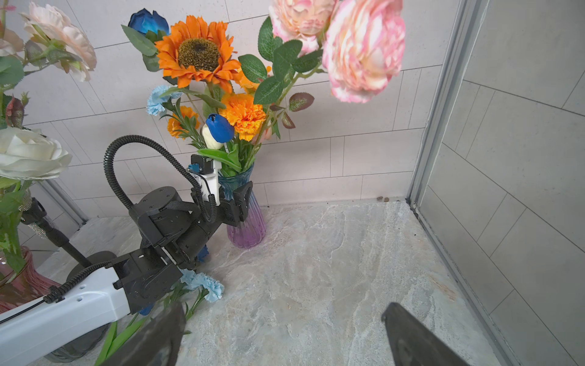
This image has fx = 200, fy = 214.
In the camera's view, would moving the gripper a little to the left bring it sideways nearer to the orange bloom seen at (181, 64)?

Yes.

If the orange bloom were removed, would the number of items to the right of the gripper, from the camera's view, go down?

No.

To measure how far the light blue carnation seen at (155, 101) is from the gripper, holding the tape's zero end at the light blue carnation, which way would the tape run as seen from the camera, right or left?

Right.

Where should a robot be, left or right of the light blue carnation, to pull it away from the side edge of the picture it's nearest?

Right.

